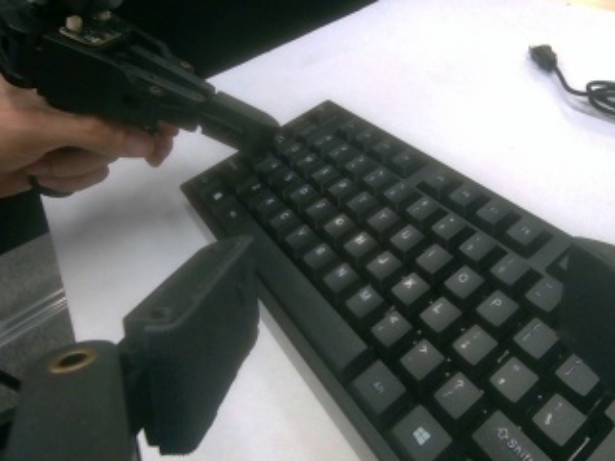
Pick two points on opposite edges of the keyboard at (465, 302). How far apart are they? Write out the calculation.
True size ≈ 12.7 cm
Edge pixels: (332, 399), (563, 232)
Size in the image = √((563 - 332)² + (399 - 232)²) = 285 px
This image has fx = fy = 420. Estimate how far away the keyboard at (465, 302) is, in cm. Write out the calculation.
Distance from the camera = focal length × true size / size in the image = 420 × 12.7 / 285 = 18.7 cm
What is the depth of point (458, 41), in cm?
39.6
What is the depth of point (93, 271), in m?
0.259
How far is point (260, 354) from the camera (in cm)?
20.1
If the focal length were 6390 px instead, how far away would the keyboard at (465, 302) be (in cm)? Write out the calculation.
Distance from the camera = focal length × true size / size in the image = 6390 × 12.7 / 285 = 284.7 cm
